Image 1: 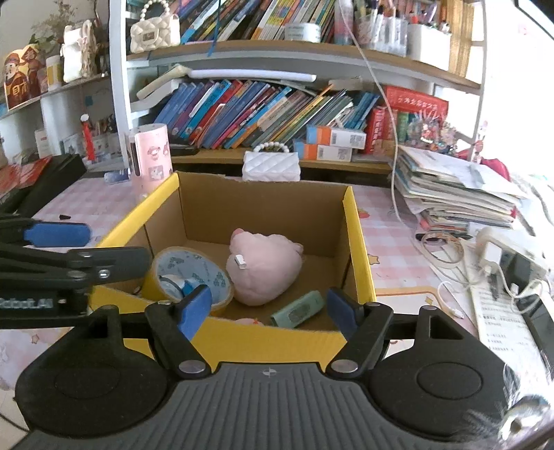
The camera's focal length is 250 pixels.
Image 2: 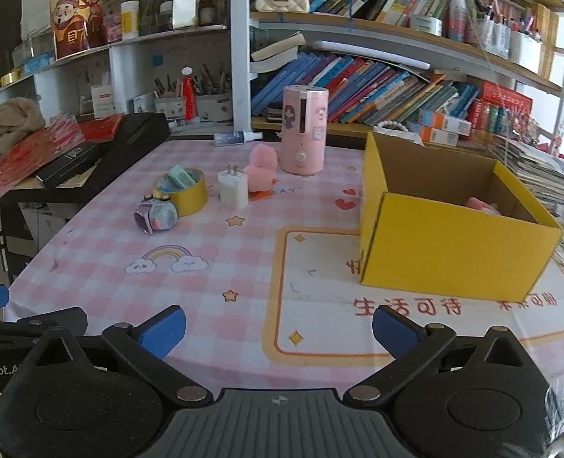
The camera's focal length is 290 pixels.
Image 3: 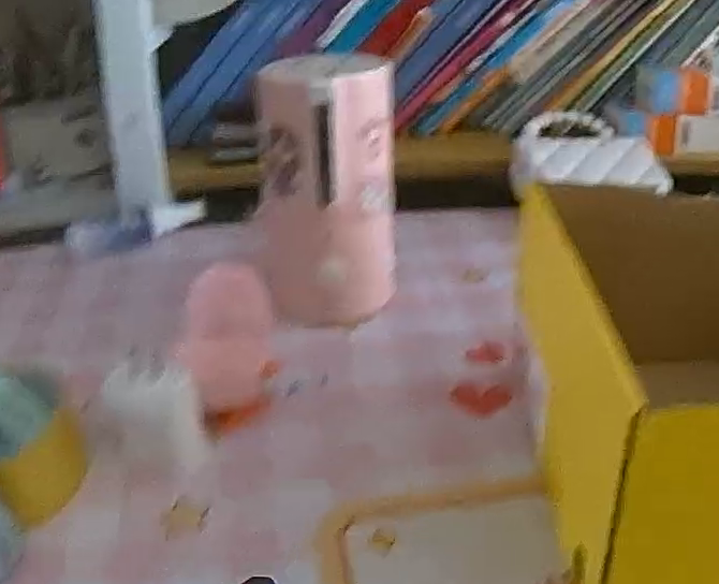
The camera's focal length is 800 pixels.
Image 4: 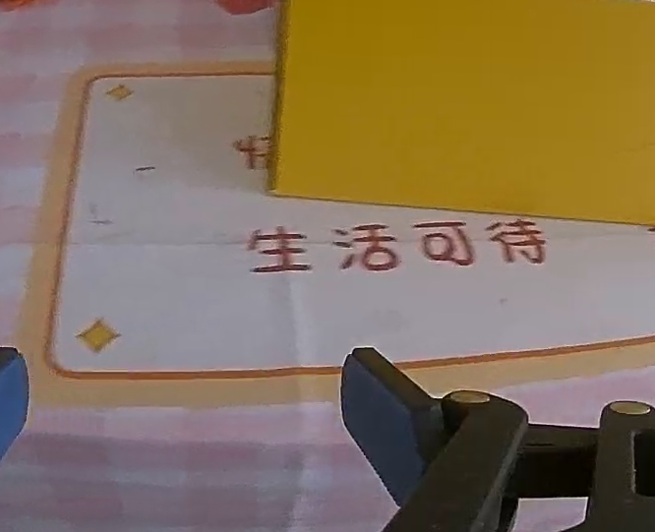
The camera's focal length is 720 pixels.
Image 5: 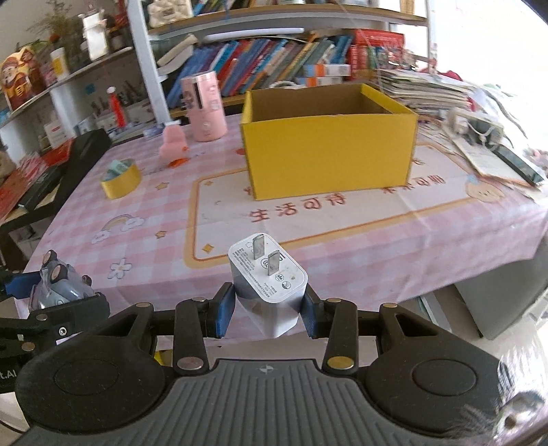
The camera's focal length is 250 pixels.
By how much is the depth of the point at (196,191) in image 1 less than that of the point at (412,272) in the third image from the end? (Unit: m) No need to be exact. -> 0.25 m
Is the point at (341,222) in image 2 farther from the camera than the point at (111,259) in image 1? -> yes
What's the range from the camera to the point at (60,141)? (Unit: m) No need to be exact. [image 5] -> 0.74 m
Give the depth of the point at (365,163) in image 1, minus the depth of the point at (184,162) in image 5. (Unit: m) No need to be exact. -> 0.11 m
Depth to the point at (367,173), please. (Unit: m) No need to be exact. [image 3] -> 0.49 m
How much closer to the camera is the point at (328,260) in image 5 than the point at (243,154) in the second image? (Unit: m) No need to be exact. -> 0.36 m
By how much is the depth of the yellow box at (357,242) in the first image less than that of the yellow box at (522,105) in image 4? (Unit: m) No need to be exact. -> 0.06 m
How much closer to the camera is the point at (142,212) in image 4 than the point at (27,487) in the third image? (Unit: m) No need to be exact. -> 0.05 m
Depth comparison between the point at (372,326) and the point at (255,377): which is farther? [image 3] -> the point at (372,326)
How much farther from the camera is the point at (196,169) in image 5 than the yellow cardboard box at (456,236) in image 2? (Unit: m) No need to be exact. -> 0.22 m
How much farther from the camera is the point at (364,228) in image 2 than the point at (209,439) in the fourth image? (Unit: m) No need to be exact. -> 0.12 m
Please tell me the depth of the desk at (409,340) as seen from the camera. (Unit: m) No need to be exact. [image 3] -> 0.51 m
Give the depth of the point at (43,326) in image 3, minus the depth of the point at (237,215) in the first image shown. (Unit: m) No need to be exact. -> 0.19 m
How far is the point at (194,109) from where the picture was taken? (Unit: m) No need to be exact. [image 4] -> 0.36 m
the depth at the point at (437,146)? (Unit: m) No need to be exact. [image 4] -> 0.31 m
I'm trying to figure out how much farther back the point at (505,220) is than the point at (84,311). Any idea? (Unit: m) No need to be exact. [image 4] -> 0.06 m
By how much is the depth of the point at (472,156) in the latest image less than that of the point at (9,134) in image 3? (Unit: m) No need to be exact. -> 0.41 m
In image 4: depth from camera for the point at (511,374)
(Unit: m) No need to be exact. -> 0.28 m
